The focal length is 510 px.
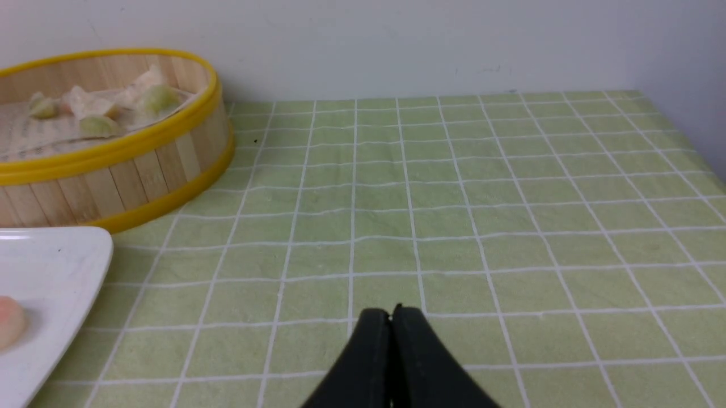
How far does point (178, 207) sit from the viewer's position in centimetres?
43.6

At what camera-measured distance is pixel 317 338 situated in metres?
0.314

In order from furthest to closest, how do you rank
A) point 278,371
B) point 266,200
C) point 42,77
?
point 42,77 > point 266,200 > point 278,371

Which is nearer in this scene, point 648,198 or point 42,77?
point 648,198

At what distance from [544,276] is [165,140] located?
0.996 ft

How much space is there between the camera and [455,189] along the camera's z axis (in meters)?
0.442

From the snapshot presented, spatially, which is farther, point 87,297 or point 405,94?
point 405,94

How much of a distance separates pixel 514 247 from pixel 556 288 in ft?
0.155

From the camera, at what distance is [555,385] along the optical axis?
0.281m

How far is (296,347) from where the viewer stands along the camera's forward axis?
30.9 centimetres

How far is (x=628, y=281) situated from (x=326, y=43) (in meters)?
0.396

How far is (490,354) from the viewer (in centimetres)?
29.9

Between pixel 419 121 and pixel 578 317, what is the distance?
297 millimetres

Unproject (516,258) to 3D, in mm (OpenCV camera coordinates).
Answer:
(102, 32, 367)

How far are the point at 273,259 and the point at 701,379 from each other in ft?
0.903

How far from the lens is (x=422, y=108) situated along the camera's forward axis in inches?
22.84

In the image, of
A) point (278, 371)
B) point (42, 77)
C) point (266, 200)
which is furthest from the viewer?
point (42, 77)

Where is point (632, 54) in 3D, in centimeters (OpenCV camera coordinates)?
(28.7, -17.8, 57.6)

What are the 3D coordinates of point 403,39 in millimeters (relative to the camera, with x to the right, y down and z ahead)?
(33, -192, 570)

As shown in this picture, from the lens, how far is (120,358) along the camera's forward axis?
1.011 ft

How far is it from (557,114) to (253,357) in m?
0.416

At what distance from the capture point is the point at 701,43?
1.864ft
